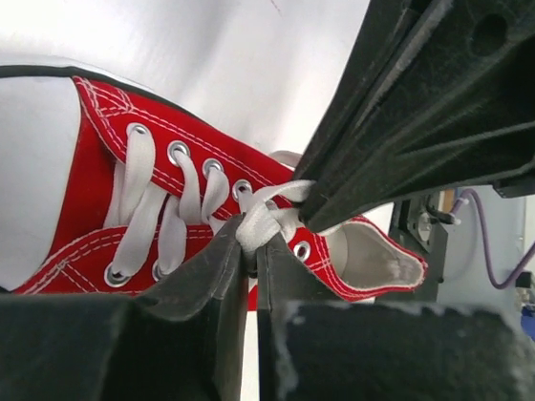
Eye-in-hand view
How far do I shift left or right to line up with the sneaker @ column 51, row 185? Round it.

Left 6 cm

